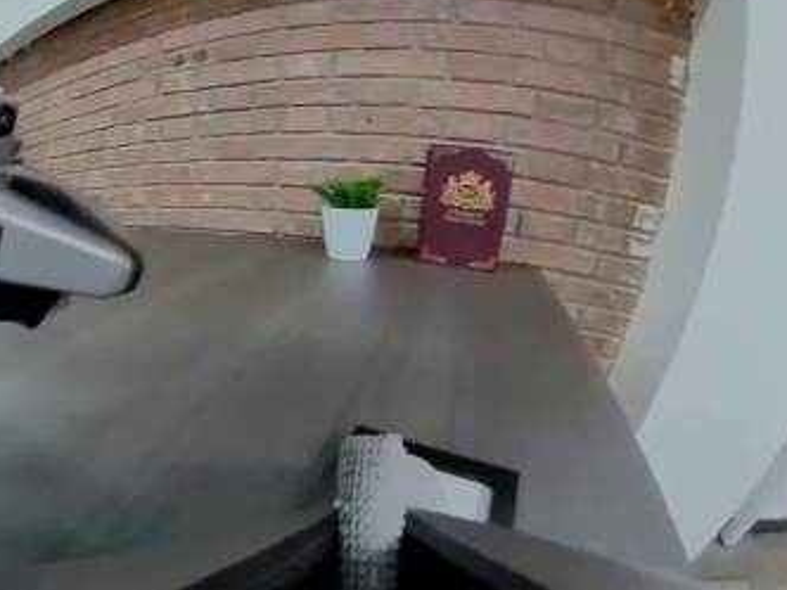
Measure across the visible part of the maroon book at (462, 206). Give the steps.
Physical size ≈ 15.2 cm
Edge pixels: (423, 200), (505, 213)
Apparent size = √((505 - 423)² + (213 - 200)²) = 83 px
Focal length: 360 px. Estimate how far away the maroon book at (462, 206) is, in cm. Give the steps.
Distance from the camera = focal length · physical size / apparent size = 360 · 15.2 / 83 = 65.9 cm
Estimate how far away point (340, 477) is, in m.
0.095
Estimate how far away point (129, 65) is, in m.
0.751
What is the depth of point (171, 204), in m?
0.894
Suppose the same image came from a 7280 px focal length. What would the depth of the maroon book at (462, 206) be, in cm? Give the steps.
Distance from the camera = focal length · physical size / apparent size = 7280 · 15.2 / 83 = 1333.2 cm
